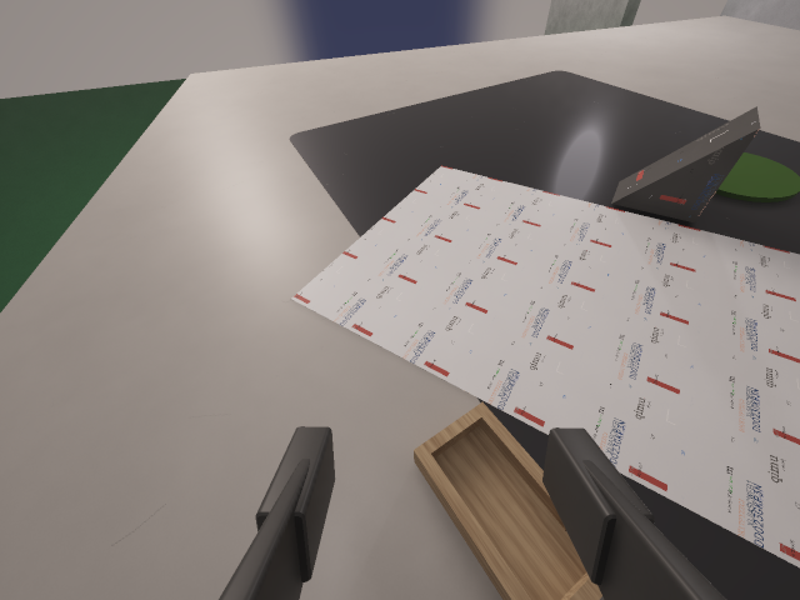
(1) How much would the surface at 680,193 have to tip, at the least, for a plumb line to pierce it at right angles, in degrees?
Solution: Approx. 90 degrees
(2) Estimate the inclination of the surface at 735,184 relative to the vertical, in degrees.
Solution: Approx. 90 degrees
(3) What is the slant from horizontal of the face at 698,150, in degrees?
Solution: Approx. 50 degrees
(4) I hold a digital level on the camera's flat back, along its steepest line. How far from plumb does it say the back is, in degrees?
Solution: Approx. 48 degrees
